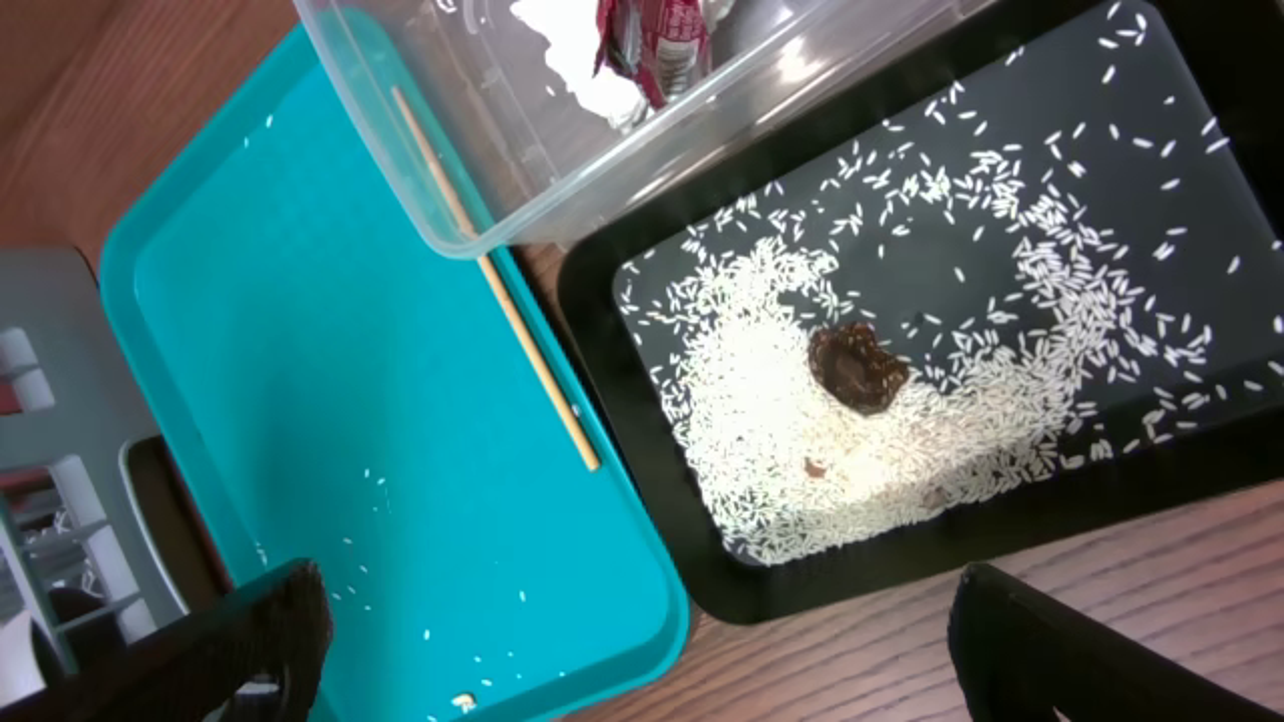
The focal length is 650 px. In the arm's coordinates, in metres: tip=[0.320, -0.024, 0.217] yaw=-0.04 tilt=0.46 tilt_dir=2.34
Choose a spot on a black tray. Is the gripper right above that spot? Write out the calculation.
Black tray: pixel (1224, 460)
Going straight down, the gripper lands at: (801, 382)
Gap right in the image ≈ 0.154 m
Gap up in the image ≈ -0.018 m
Image right, in the arm's axes = (cos(yaw), sin(yaw)) = (cos(-0.04), sin(-0.04)) = (0.999, -0.040)
Image up, in the arm's axes = (-sin(yaw), cos(yaw)) = (0.040, 0.999)
Move = gap right × image right + gap up × image up = 0.154 × (0.999, -0.040) + (-0.018) × (0.040, 0.999) = (0.153, -0.024) m
Goal = tip + move = (0.320, -0.024) + (0.153, -0.024) = (0.473, -0.048) m
Length of the move = √(0.153² + (-0.024)²) = 0.155 m
Lined up (within 0.02 m)? 0.155 ≥ 0.02, so no
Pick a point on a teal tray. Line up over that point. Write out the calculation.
Teal tray: pixel (368, 438)
Going straight down, the gripper lands at: (801, 382)
Gap right in the image ≈ -0.258 m
Gap up in the image ≈ -0.050 m
Image right, in the arm's axes = (cos(yaw), sin(yaw)) = (cos(-0.04), sin(-0.04)) = (0.999, -0.040)
Image up, in the arm's axes = (-sin(yaw), cos(yaw)) = (0.040, 0.999)
Move = gap right × image right + gap up × image up = -0.258 × (0.999, -0.040) + (-0.050) × (0.040, 0.999) = (-0.260, -0.040) m
Goal = tip + move = (0.320, -0.024) + (-0.260, -0.040) = (0.060, -0.064) m
Length of the move = √((-0.260)² + (-0.040)²) = 0.263 m
Lined up before moving (within 0.02 m)? 0.263 ≥ 0.02, so no
